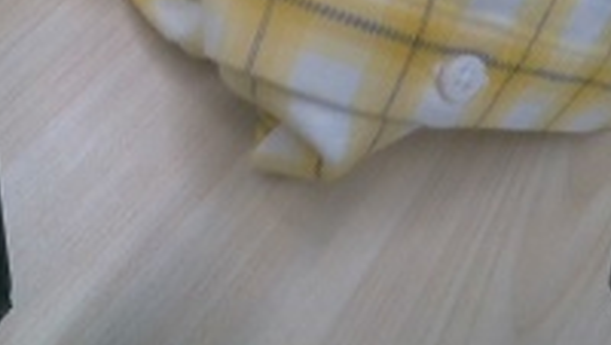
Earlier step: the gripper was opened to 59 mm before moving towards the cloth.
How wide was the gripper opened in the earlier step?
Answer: The gripper was opened to 59 mm.
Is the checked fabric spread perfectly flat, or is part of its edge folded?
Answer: Part of its edge is folded and bunched up.
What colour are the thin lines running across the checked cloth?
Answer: Dark grey
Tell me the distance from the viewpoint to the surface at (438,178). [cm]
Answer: Around 17.8 cm
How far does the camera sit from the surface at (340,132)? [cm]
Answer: Around 13.1 cm
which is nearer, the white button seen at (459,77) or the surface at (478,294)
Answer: The white button seen at (459,77)
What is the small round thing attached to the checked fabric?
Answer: A button
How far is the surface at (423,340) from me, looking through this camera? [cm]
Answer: Around 16.0 cm
